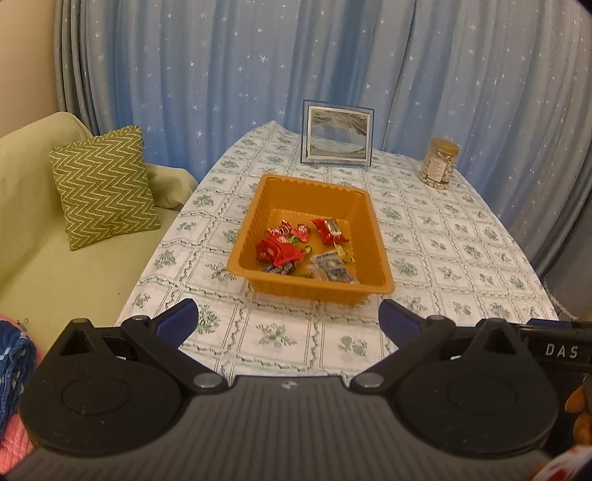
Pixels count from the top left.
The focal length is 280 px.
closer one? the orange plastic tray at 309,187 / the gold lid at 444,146 orange plastic tray
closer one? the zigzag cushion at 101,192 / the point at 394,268 point at 394,268
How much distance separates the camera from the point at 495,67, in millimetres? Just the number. 714
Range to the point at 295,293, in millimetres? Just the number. 375
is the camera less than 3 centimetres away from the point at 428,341 no
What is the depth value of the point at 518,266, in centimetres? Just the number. 50
